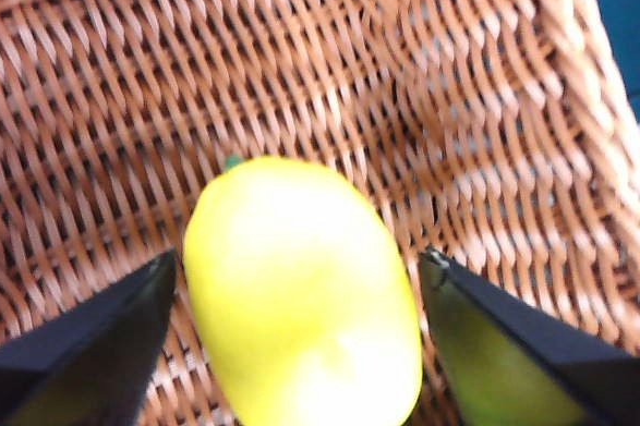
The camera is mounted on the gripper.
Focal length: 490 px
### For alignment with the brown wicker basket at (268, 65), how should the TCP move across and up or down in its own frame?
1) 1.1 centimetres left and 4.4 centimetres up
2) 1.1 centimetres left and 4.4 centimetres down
1

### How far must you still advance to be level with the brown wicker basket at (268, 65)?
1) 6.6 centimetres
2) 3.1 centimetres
1

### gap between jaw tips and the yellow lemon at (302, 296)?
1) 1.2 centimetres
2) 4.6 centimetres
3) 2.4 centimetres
1

